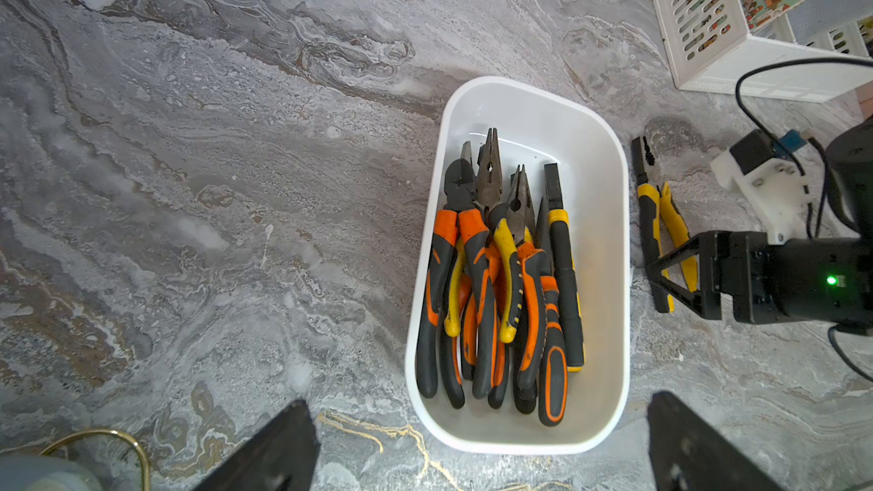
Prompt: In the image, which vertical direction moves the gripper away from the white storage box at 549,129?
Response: down

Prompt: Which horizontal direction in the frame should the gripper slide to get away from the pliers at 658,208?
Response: left

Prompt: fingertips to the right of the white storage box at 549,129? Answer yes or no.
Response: no

